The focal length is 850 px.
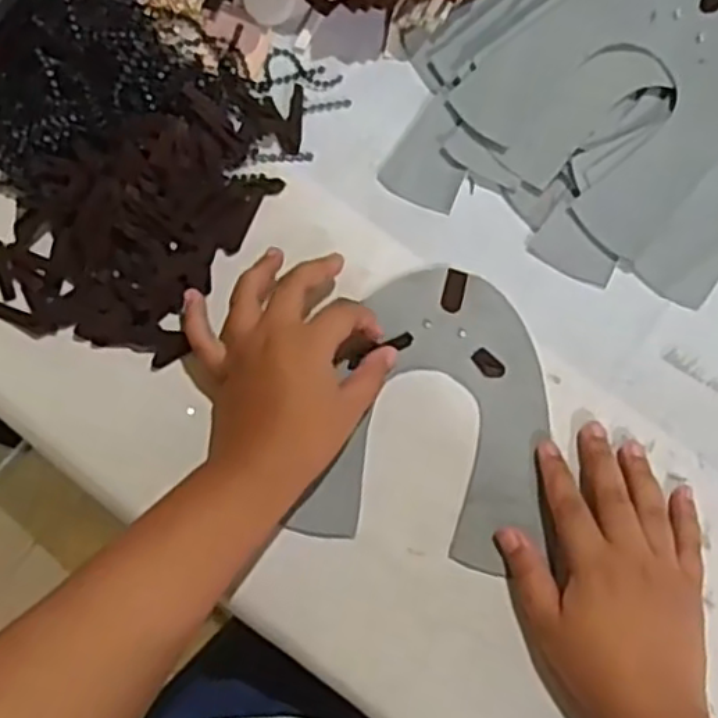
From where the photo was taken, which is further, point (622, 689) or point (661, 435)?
point (661, 435)

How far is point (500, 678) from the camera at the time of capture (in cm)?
45.2

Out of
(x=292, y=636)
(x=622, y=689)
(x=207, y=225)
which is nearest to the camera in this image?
(x=622, y=689)

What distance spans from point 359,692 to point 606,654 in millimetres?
127

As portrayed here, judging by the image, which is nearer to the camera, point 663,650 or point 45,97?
point 663,650

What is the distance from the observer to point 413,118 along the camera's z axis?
0.530m

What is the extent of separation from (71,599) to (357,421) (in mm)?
172

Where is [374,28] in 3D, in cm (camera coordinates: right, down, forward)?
(1.0, -21.6, 54.6)

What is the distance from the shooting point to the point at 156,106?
1.670 feet

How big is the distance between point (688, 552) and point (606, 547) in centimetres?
5.0

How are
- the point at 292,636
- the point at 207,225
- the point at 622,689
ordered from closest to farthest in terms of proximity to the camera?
1. the point at 622,689
2. the point at 292,636
3. the point at 207,225

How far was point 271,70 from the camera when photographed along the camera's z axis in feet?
1.770

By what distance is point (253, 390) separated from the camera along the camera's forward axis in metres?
0.436

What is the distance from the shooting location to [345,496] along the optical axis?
472 millimetres

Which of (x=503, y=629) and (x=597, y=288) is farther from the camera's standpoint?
(x=597, y=288)

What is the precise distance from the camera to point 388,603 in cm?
46.2

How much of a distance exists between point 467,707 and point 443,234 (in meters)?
0.265

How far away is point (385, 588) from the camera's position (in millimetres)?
463

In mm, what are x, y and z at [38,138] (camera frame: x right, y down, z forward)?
(-189, -130, 491)

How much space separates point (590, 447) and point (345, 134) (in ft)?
0.789

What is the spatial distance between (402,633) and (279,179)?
0.898ft

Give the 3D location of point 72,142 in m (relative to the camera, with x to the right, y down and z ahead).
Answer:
(-0.169, -0.128, 0.494)

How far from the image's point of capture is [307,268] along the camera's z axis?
465 millimetres
